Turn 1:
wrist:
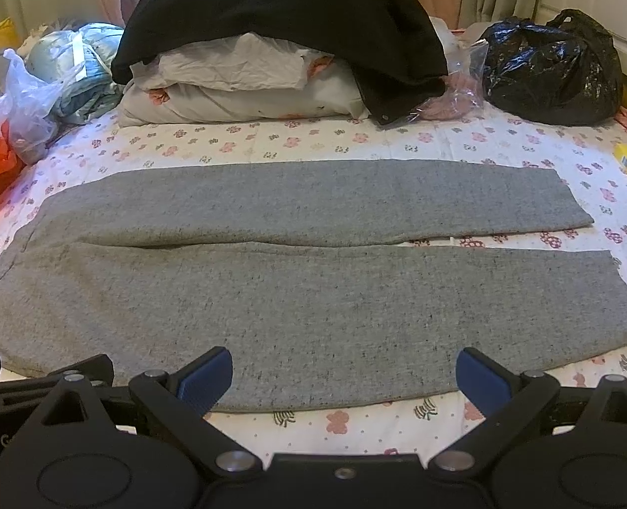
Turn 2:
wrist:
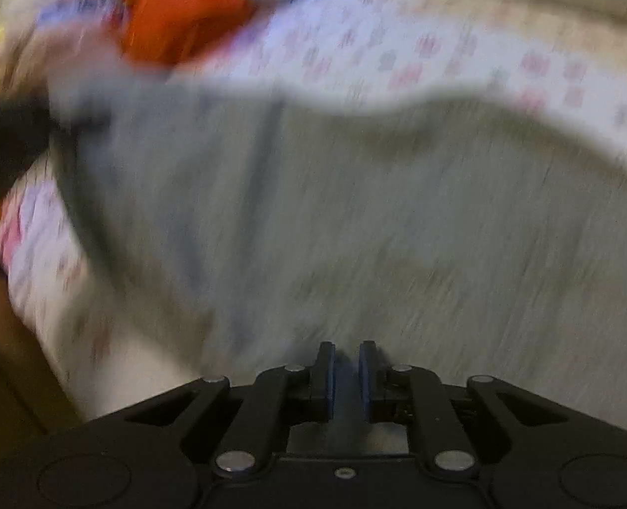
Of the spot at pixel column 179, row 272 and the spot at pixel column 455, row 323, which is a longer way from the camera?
That's the spot at pixel column 179, row 272.

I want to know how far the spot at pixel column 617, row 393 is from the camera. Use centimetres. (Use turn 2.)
Roughly 10.5 centimeters from the viewpoint.

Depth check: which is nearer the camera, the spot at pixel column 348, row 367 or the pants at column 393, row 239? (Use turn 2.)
The spot at pixel column 348, row 367 is closer.

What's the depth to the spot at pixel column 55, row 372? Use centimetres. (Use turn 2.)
23.7 centimeters from the camera.

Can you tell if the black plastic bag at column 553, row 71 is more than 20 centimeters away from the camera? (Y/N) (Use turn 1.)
Y

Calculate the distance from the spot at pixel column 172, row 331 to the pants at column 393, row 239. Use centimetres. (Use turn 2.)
Best guess: 13.0 centimeters.

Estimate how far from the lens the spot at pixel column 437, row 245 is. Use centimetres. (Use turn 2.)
It's 17.2 centimeters away.

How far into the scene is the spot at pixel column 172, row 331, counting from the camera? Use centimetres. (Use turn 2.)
19.5 centimeters or so.

